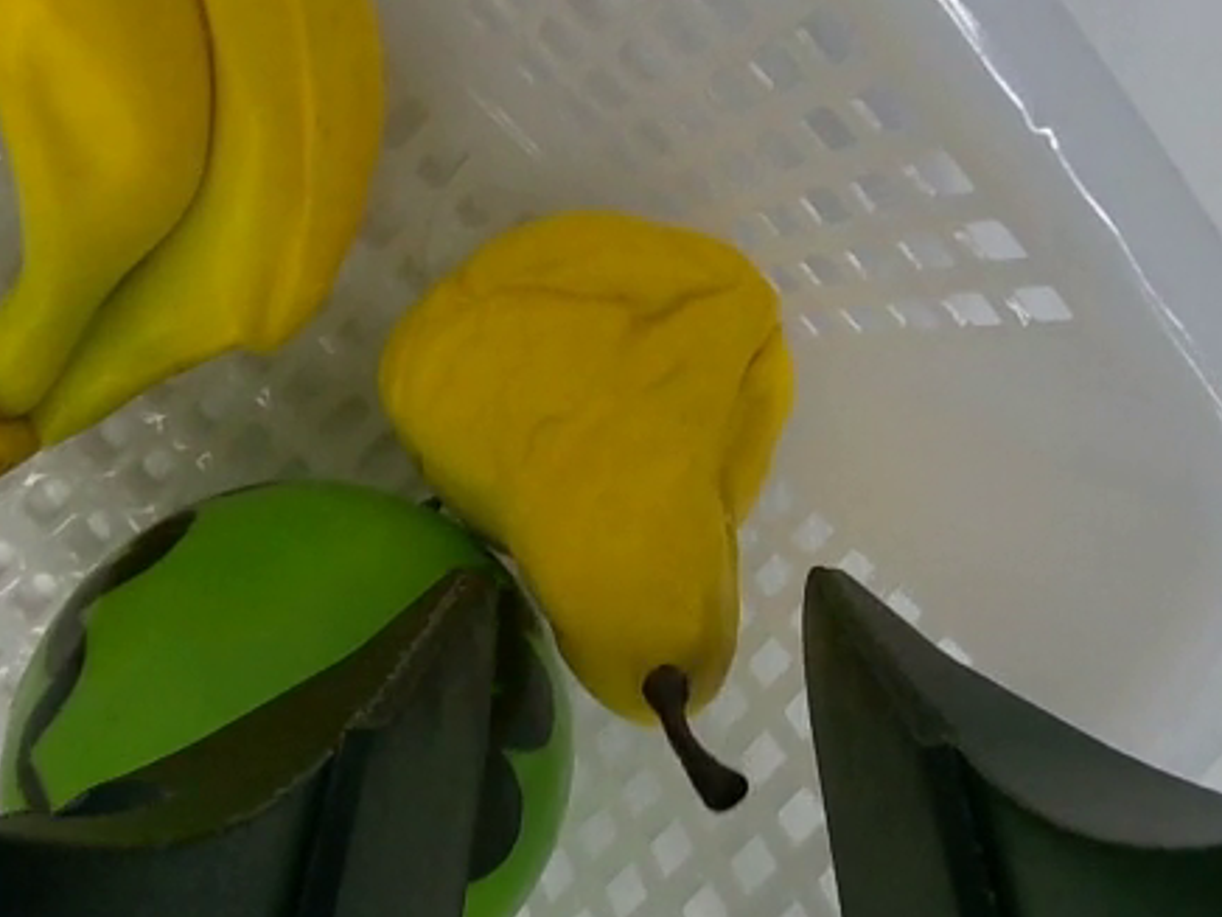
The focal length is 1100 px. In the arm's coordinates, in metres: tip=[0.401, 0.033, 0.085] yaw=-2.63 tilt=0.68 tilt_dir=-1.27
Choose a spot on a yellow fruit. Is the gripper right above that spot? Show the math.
Yellow fruit: at (592, 441)
Where the gripper would land: (645, 595)
Error right in the image ~ -0.006 m
Error up in the image ~ 0.020 m
Image right, in the arm's axes = (cos(yaw), sin(yaw)) = (cos(-2.63), sin(-2.63)) = (-0.872, -0.490)
Image up, in the arm's axes = (-sin(yaw), cos(yaw)) = (0.490, -0.872)
Move = error right * image right + error up * image up = -0.006 * (-0.872, -0.490) + 0.020 * (0.490, -0.872) = (0.015, -0.015) m
Goal = tip + move = (0.401, 0.033) + (0.015, -0.015) = (0.416, 0.018) m
Distance to move = sqrt(0.015**2 + (-0.015)**2) = 0.021 m
Lined up (within 0.02 m)? 0.021 >= 0.02, so no
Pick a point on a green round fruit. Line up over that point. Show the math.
Green round fruit: at (228, 637)
Where the gripper would land: (645, 595)
Error right in the image ~ -0.054 m
Error up in the image ~ -0.003 m
Image right, in the arm's axes = (cos(yaw), sin(yaw)) = (cos(-2.63), sin(-2.63)) = (-0.872, -0.490)
Image up, in the arm's axes = (-sin(yaw), cos(yaw)) = (0.490, -0.872)
Move = error right * image right + error up * image up = -0.054 * (-0.872, -0.490) + (-0.003) * (0.490, -0.872) = (0.046, 0.029) m
Goal = tip + move = (0.401, 0.033) + (0.046, 0.029) = (0.447, 0.062) m
Distance to move = sqrt(0.046**2 + 0.029**2) = 0.054 m
Already lined up (within 0.02 m)? 0.054 >= 0.02, so no
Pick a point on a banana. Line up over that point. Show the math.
Banana: at (116, 77)
Where the gripper would land: (645, 595)
Error right in the image ~ -0.061 m
Error up in the image ~ 0.067 m
Image right, in the arm's axes = (cos(yaw), sin(yaw)) = (cos(-2.63), sin(-2.63)) = (-0.872, -0.490)
Image up, in the arm's axes = (-sin(yaw), cos(yaw)) = (0.490, -0.872)
Move = error right * image right + error up * image up = -0.061 * (-0.872, -0.490) + 0.067 * (0.490, -0.872) = (0.086, -0.029) m
Goal = tip + move = (0.401, 0.033) + (0.086, -0.029) = (0.487, 0.004) m
Distance to move = sqrt(0.086**2 + (-0.029)**2) = 0.091 m
Already lined up (within 0.02 m)? 0.091 >= 0.02, so no
